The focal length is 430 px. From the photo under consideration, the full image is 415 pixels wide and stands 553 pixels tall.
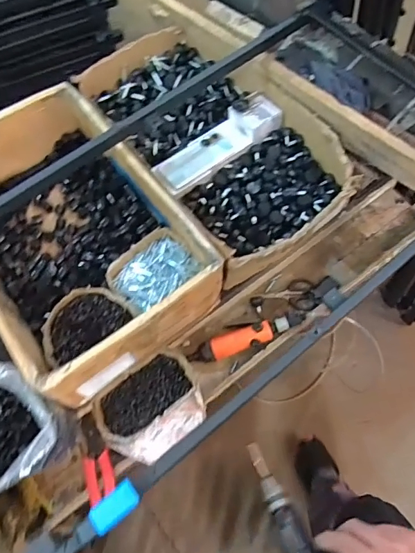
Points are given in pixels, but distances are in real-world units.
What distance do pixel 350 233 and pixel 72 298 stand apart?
61.1 centimetres

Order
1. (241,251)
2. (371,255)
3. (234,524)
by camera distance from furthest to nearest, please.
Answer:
(234,524), (371,255), (241,251)

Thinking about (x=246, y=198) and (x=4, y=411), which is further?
(x=246, y=198)

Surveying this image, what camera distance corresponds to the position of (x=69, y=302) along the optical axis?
77.9cm

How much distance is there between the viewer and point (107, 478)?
735 millimetres

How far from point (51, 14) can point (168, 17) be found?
0.606 m

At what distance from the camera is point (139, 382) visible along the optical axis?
776 millimetres

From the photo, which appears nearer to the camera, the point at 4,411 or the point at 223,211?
the point at 4,411

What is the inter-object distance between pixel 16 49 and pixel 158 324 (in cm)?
122.6

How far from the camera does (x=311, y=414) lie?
143.2 centimetres

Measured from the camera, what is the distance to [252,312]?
2.944 ft

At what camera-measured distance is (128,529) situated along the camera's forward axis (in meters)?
1.301

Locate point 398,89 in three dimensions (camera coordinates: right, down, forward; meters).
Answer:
(0.363, -0.356, 0.827)

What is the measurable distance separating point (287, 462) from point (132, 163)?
105.7 centimetres

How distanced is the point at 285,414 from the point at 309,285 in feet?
2.125

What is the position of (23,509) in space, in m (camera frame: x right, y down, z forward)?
(-0.315, 0.397, 0.744)

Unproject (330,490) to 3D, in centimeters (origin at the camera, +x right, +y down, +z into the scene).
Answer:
(32.3, 56.4, 118.1)

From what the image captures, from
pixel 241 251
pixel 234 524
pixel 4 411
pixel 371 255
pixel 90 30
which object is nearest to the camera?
pixel 4 411

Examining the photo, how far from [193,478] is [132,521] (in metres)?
0.215

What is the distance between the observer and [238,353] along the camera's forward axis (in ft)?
2.769

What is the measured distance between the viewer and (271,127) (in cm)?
92.2

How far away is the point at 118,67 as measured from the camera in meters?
0.994
